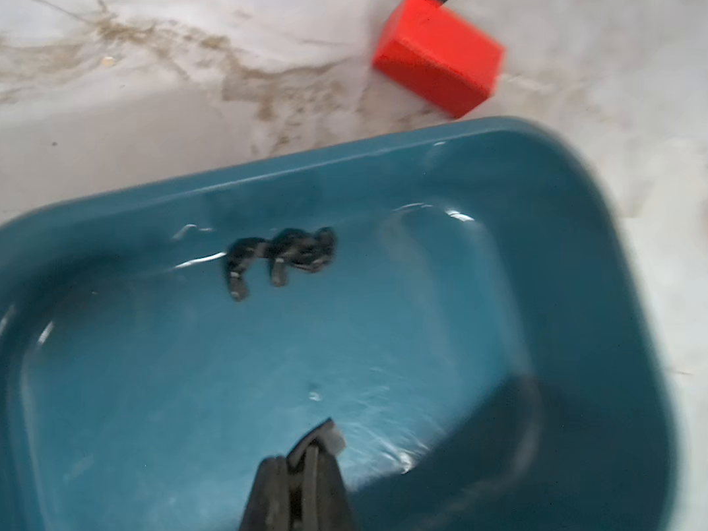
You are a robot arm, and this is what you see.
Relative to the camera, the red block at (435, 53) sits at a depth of 207 mm.
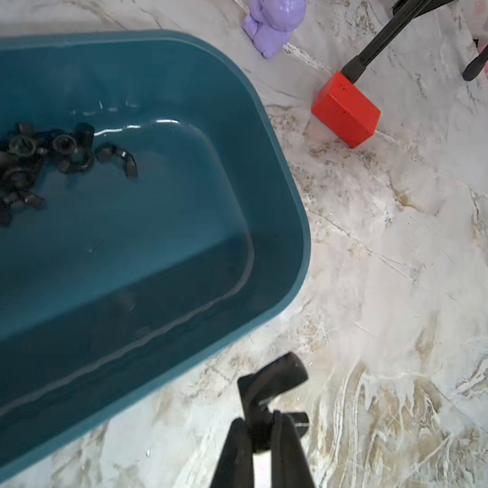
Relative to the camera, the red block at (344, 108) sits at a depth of 271 mm.
